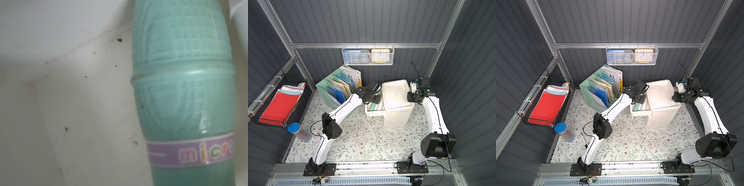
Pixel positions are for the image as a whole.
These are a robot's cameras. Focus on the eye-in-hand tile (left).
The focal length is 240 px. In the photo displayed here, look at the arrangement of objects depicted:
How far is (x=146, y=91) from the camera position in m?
0.092

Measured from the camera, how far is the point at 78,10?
117 millimetres

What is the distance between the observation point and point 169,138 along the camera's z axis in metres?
0.090

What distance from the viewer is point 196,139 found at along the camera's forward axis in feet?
0.282

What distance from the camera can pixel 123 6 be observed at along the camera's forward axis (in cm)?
12.4

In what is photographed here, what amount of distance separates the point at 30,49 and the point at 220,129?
0.318 ft

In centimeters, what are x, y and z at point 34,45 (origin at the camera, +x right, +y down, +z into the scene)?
(-3.9, -2.1, 13.4)

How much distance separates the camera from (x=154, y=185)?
9.9 cm

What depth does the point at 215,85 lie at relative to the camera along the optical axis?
85mm

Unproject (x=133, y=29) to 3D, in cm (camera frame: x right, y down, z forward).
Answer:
(0.5, -2.4, 10.3)

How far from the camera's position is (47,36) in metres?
0.130
